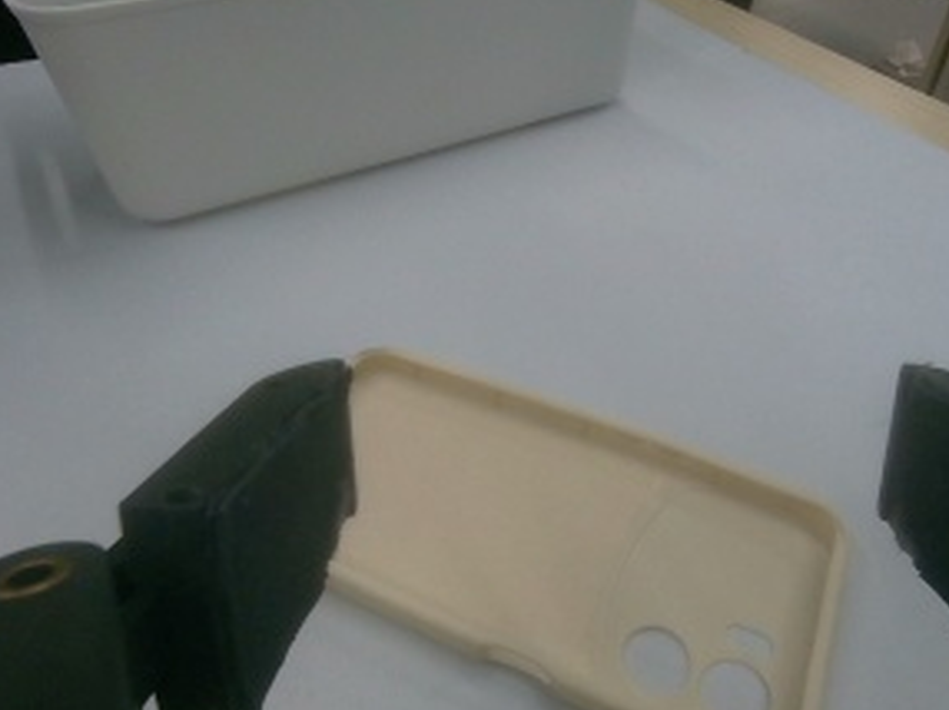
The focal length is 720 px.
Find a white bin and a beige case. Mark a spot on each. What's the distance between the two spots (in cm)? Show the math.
White bin: pixel (257, 71), depth ≈ 28.9 cm
Beige case: pixel (592, 559), depth ≈ 20.6 cm
Difference across the image ≈ 21.6 cm
Depth difference = 28.9 - 20.6 = 8.3 cm
Distance = sqrt(difference across the image^2 + depth difference^2) = sqrt(21.6^2 + 8.3^2) = 23.1 cm
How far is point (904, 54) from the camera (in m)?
2.11
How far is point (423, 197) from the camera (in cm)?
33.5
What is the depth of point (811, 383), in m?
0.26
